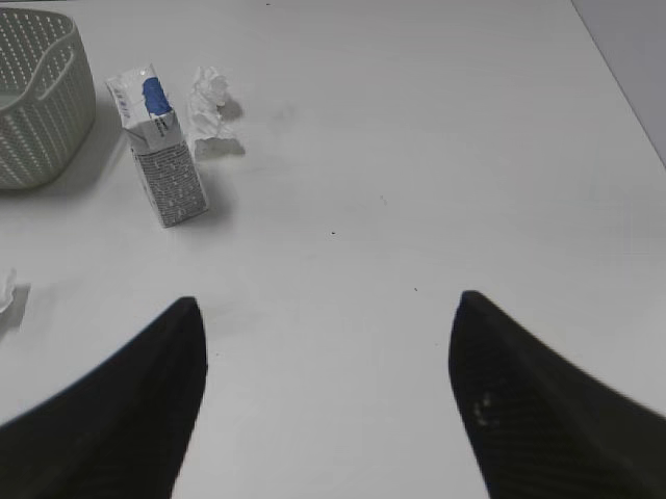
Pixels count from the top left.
**Question:** Relative to the hand, does the milk fall on the left or right?
**Answer:** The answer is left.

**Question:** Along the approach axis only, how far from the fingertips to the milk?
**Answer:** 9.6 in forward.

